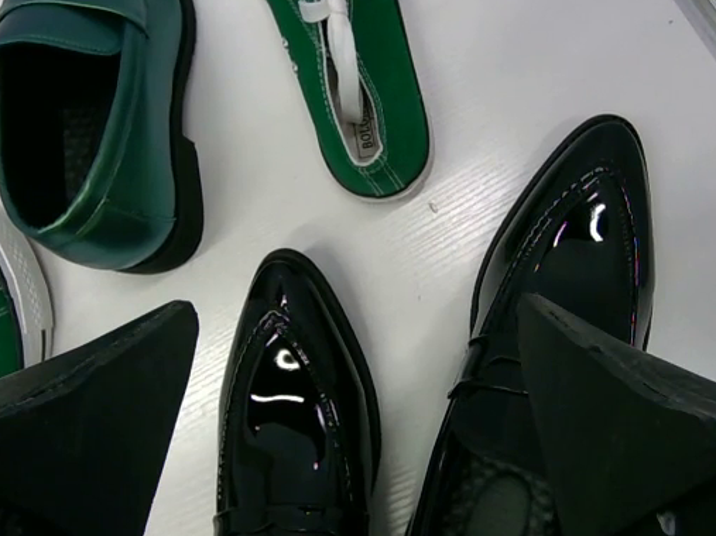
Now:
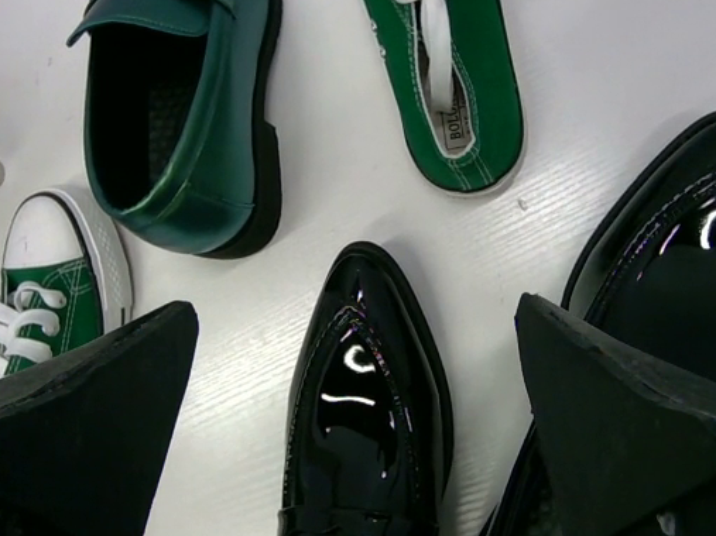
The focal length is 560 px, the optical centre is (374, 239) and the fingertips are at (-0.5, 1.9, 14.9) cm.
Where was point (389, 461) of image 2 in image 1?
[320, 454]
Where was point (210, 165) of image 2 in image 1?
[129, 181]
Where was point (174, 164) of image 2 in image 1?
[91, 181]
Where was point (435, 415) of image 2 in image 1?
[362, 410]
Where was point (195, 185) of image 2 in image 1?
[114, 201]
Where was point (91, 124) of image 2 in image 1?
[2, 144]
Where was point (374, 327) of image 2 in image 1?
[299, 330]
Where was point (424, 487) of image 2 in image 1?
[353, 477]
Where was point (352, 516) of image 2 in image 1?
[286, 511]
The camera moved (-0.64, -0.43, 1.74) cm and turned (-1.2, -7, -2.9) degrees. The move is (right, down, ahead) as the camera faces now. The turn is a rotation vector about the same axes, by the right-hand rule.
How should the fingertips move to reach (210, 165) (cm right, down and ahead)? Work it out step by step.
Same point in image 1: (129, 181)
Lens distortion: small
Without the rotation = (129, 181) rotated by (1.2, 7, 2.9) degrees = (210, 162)
Disparity in y = 162 − 165 = -3 px, too small to triangulate
Depth ≈ 30.2 cm
Right of the camera = (x − centre x) × depth ÷ focal length = (210 − 374) × 30.2 ÷ 560 = -8.8 cm
Down from the camera = (y − centre y) × depth ÷ focal length = (165 − 239) × 30.2 ÷ 560 = -4.0 cm
From the fingertips = (right, down, depth) − fingertips = (-8.8, -4.0, 30.2) − (-0.5, 1.9, 14.9) = (-8.3, -5.9, 15.3) cm
Would closing now pinch that exact spot? no
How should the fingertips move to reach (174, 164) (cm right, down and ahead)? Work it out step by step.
Same point in image 1: (91, 181)
Lens distortion: small
Without the rotation = (91, 181) rotated by (1.2, 7, 2.9) degrees = (175, 160)
Disparity in y = 160 − 164 = -4 px, too small to triangulate
Depth ≈ 28.5 cm
Right of the camera = (x − centre x) × depth ÷ focal length = (174 − 374) × 28.5 ÷ 560 = -10.2 cm
Down from the camera = (y − centre y) × depth ÷ focal length = (164 − 239) × 28.5 ÷ 560 = -3.8 cm
From the fingertips = (right, down, depth) − fingertips = (-10.2, -3.8, 28.5) − (-0.5, 1.9, 14.9) = (-9.7, -5.7, 13.6) cm
Would closing now pinch that exact spot? no
